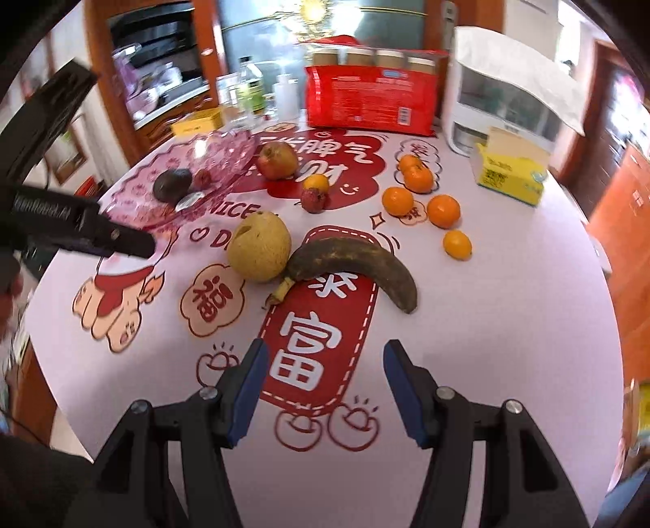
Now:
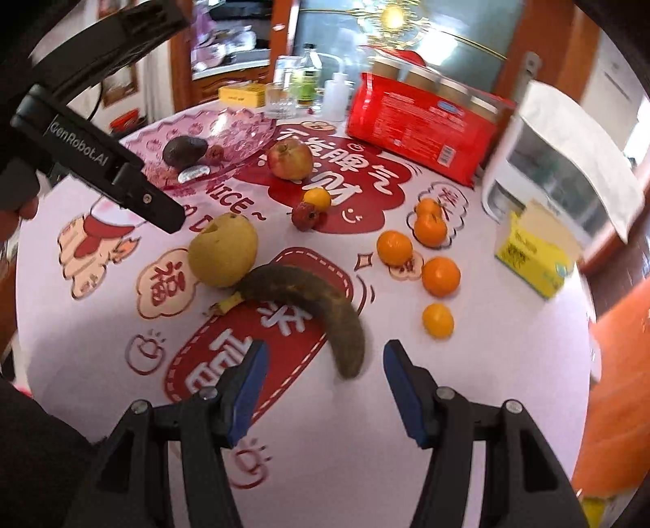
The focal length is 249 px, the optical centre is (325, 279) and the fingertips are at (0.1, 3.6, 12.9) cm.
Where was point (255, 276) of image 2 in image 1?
[298, 258]
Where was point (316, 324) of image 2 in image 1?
[364, 279]
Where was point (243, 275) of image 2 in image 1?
[286, 262]
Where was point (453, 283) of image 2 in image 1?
[455, 212]
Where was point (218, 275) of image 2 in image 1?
[265, 268]
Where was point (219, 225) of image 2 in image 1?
[251, 224]
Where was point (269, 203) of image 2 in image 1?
[274, 202]
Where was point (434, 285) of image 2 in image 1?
[441, 220]
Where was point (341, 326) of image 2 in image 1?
[389, 270]
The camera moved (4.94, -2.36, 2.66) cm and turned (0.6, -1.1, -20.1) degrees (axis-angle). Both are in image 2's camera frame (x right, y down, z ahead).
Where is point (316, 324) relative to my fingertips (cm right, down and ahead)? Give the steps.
Same point in image 1: (364, 279)
Lens distortion: small
With the camera's turn undone = (364, 279) rotated by (-0.6, 1.1, 20.1) degrees = (366, 296)
Disparity in x = 366 - 316 = 50 px
Pixels from centre = 366 - 325 = 41 px
Depth = (focal length * move right - pixels from centre * move ahead) / disparity = (249 * 4.94 - 41 * 2.66) / 50 = (1230.06 - 109.06) / 50 = 1121 / 50 = 22.4 cm
Right of the camera = (x - centre x) * depth / focal length = (316 - 325) * 22.4 / 249 = -0.8 cm
Down from the camera = (y - centre y) * depth / focal length = (324 - 279) * 22.4 / 249 = 4.0 cm
Offset = (right, down, depth) - fingertips = (-0.8, 4.0, 22.4) - (0.1, 3.6, 12.9) = (-0.9, 0.4, 9.5) cm
Between the fingers? no
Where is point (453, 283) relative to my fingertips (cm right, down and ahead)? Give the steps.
Same point in image 1: (455, 212)
Lens distortion: too large to triangulate
Estimated depth: about 24.0 cm
Right of the camera: about 13.5 cm
Down from the camera: about 0.4 cm
Offset = (right, down, depth) - fingertips = (13.5, 0.4, 24.0) - (0.1, 3.6, 12.9) = (13.4, -3.2, 11.1) cm
Between the fingers? no
